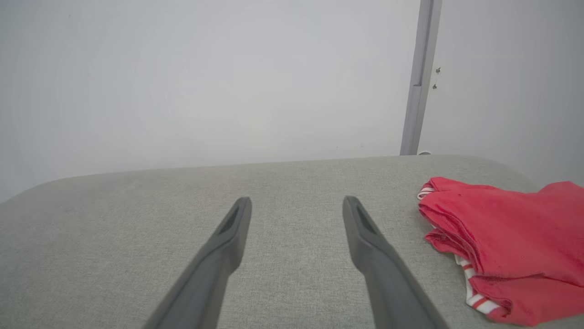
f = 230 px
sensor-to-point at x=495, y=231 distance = 199 millimetres
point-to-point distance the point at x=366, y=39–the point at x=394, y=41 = 68 millimetres
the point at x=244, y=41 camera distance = 532 millimetres
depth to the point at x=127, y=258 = 267 millimetres
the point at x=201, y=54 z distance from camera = 543 millimetres
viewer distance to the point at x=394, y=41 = 529 millimetres
